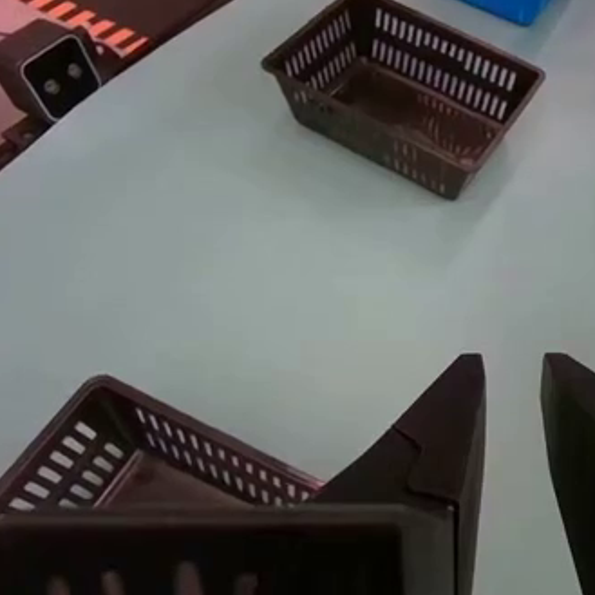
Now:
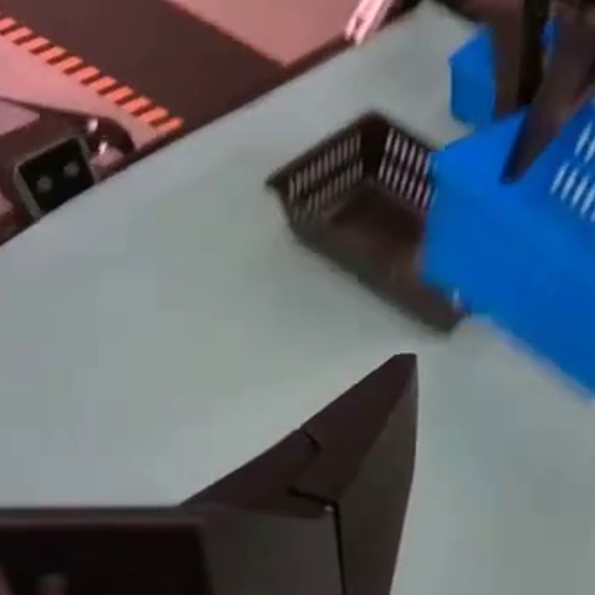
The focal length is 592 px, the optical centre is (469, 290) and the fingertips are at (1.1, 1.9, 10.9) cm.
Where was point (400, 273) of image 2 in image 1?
[407, 141]
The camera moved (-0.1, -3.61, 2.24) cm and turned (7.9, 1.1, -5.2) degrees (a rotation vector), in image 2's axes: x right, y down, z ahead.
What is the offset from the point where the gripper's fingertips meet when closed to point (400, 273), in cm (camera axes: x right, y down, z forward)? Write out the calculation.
Match in image 1: (407, 141)
Lens distortion: small
Without the rotation = (407, 141) rotated by (-7.9, -1.1, 5.2) degrees = (407, 220)
Disparity in y = 220 - 273 = -53 px
Pixels from centre = 220 - 290 = -70 px
Depth = (focal length * move down - pixels from centre * move ahead) / disparity = (592 * (-3.61) - (-70) * 2.24) / (-53) = (-2137.12 - (-156.8)) / (-53) = -1980.32 / (-53) = 37.4 cm
Right of the camera = (x - centre x) * depth / focal length = (400 - 469) * 37.4 / 592 = -4.4 cm
Down from the camera = (y - centre y) * depth / focal length = (273 - 290) * 37.4 / 592 = -1.1 cm
Offset = (right, down, depth) - fingertips = (-4.4, -1.1, 37.4) - (1.1, 1.9, 10.9) = (-5.5, -3.0, 26.5) cm
Between the fingers? no
